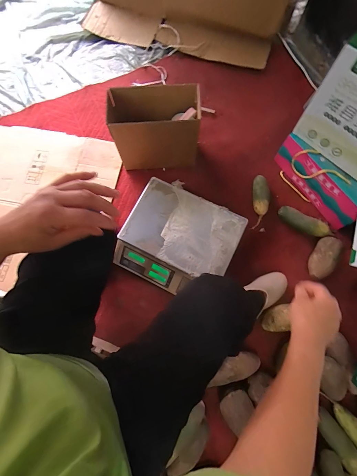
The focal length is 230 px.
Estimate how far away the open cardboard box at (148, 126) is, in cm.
78.4
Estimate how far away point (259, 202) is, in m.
0.771
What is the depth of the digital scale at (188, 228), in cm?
73.9
